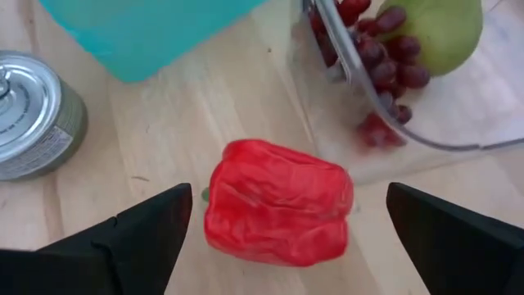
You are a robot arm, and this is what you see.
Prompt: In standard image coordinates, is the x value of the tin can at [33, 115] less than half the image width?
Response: yes

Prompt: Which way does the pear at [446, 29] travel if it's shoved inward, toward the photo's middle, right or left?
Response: left

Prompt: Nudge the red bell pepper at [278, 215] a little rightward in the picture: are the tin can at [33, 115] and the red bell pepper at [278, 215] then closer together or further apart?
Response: further apart

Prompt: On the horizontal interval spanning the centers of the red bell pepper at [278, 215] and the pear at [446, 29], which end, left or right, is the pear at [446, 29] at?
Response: right

